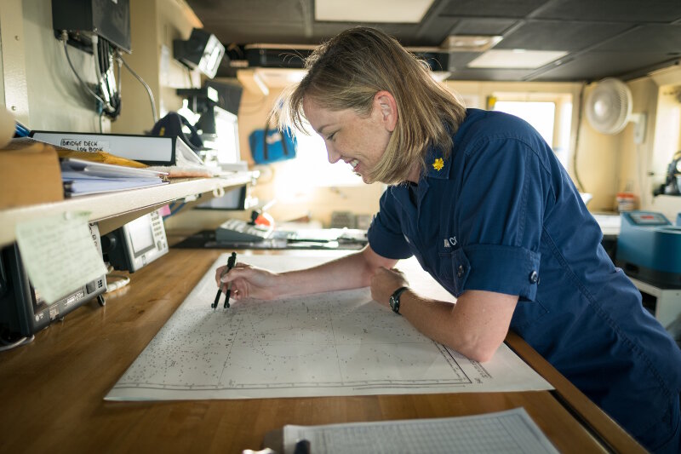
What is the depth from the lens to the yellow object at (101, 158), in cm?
67.0
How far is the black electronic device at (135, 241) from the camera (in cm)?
128.9
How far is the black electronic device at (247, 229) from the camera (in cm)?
202.5
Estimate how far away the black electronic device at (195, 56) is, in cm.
224.2
